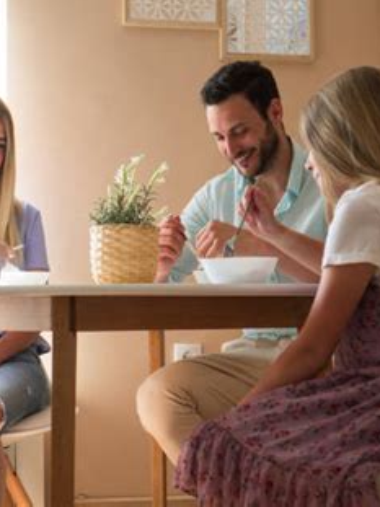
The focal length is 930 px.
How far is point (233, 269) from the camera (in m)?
1.743
